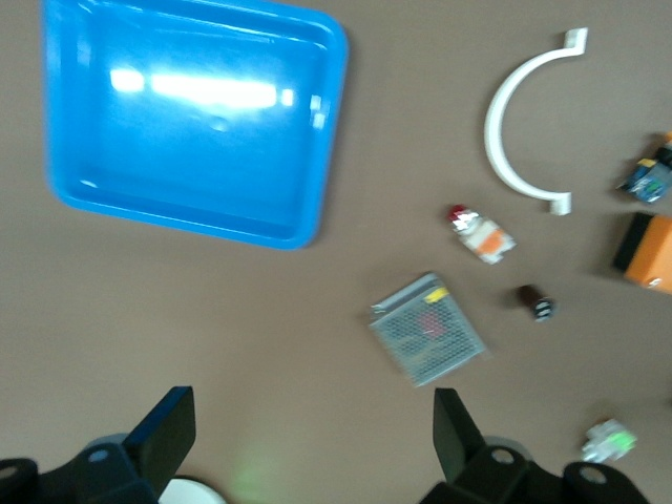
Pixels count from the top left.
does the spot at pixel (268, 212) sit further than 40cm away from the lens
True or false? True.
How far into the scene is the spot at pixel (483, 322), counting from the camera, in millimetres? 541mm.
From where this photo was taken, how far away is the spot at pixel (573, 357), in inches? 21.6in.
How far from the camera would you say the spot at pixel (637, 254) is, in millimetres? 478mm.
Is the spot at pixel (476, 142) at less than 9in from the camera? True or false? False.
